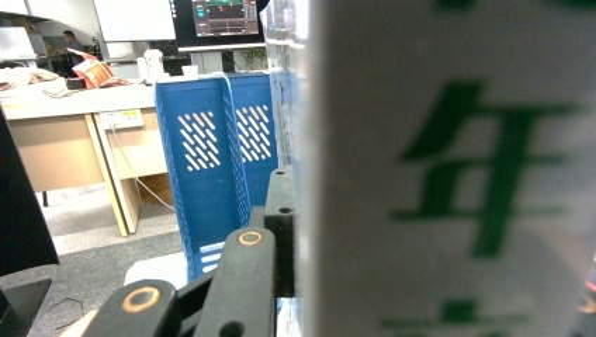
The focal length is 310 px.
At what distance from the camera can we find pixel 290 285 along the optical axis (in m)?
0.090

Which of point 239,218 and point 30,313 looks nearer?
point 239,218

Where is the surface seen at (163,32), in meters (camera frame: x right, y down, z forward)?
(-1.615, -1.642, 3.655)

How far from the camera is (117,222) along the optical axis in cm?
175.9

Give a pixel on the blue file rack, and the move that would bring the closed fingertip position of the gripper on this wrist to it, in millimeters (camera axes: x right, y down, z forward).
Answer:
[210,174], offset (-146, 2, 363)

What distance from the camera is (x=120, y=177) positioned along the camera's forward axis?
1520mm

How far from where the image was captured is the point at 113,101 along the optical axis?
1371 mm

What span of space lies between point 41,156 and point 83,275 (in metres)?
0.567

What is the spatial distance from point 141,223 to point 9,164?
79.9 cm

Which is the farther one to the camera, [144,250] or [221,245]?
[144,250]

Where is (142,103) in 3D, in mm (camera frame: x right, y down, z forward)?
(-720, -306, 1409)

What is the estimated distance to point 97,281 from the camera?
133.1cm

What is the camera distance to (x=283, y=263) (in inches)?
3.53

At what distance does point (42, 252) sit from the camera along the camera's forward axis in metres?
1.170

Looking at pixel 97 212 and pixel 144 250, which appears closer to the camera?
pixel 144 250

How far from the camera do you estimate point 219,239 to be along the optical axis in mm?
520

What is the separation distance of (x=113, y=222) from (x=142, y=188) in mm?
247

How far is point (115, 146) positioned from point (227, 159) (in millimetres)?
1239
